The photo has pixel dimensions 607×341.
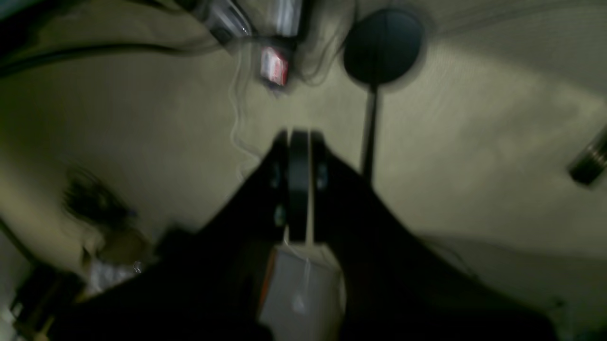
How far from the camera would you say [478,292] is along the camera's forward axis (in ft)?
0.16

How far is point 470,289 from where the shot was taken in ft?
0.16
